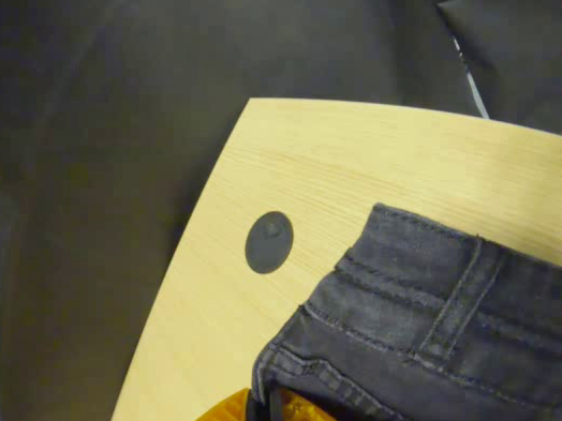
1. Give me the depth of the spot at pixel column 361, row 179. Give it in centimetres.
approximately 24.7 cm
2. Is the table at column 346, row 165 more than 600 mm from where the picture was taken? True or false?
false
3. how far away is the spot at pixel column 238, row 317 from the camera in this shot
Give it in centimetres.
approximately 28.2 cm
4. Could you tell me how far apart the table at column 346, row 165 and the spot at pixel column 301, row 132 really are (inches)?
approximately 3.0 in
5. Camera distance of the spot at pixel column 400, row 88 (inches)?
approximately 18.9 in
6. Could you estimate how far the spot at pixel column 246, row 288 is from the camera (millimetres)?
approximately 290 mm
